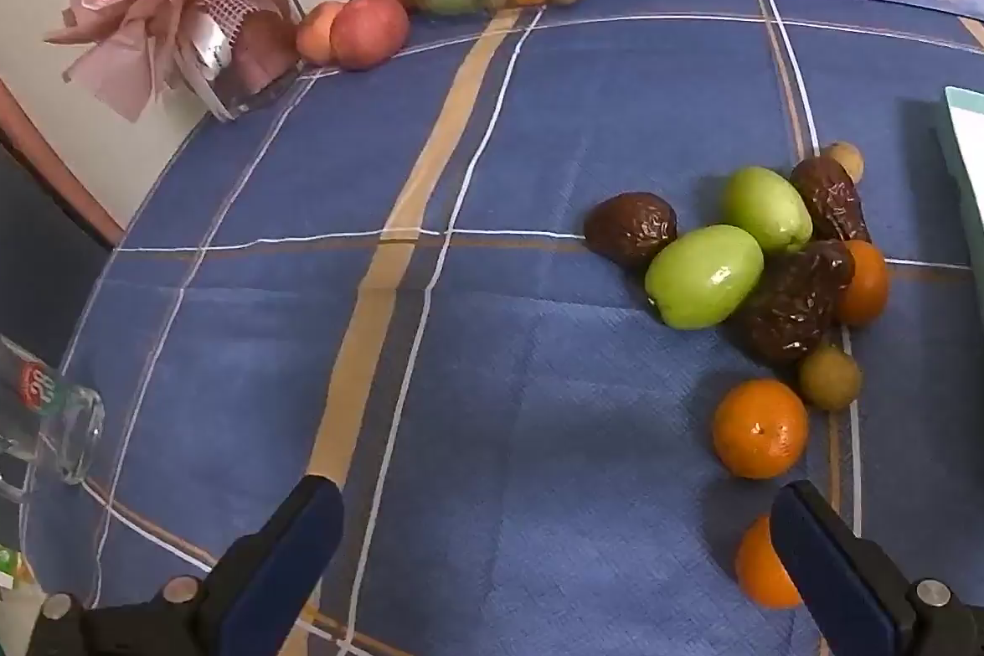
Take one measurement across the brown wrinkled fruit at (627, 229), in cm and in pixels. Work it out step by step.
Real size ≈ 3.7 cm
Edge pixels: (601, 256), (659, 198)
Size in pixels = √((659 − 601)² + (256 − 198)²) = 82 px
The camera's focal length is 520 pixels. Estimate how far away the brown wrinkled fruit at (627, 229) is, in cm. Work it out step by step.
Distance from the camera = focal length × real size ÷ size in pixels = 520 × 3.7 ÷ 82 = 23.5 cm
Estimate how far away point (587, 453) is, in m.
0.199
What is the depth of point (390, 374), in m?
0.239
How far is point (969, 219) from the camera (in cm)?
18.6
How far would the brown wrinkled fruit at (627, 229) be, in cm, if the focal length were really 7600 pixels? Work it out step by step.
Distance from the camera = focal length × real size ÷ size in pixels = 7600 × 3.7 ÷ 82 = 342.9 cm
